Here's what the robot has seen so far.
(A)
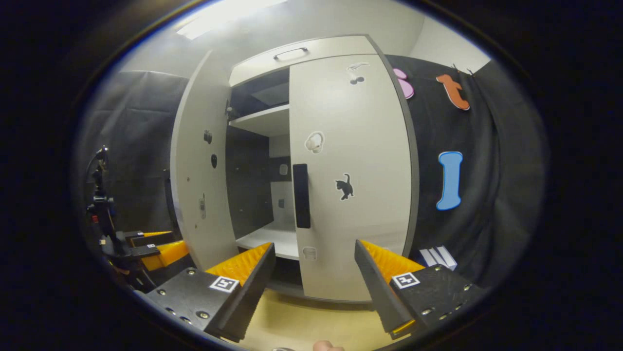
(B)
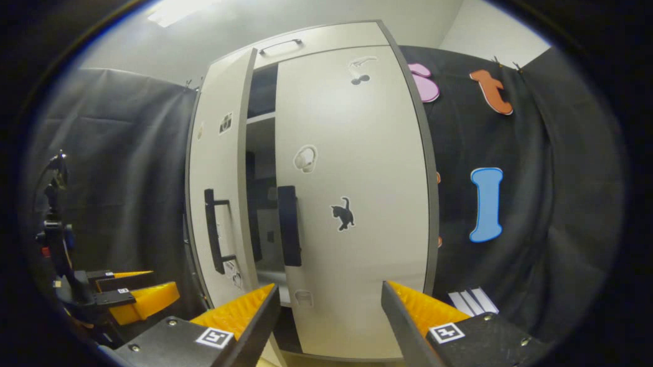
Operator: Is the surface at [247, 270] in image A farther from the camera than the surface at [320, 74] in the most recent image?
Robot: nope
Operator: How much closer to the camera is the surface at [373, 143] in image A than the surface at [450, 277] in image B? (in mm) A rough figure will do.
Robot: 250
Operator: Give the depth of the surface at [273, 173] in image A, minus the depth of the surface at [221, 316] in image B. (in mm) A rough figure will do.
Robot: 625
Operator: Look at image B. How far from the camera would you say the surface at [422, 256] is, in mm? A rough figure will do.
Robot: 255
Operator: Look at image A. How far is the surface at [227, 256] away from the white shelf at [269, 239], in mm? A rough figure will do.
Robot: 179
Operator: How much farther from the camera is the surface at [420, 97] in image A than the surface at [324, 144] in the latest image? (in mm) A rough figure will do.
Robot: 171
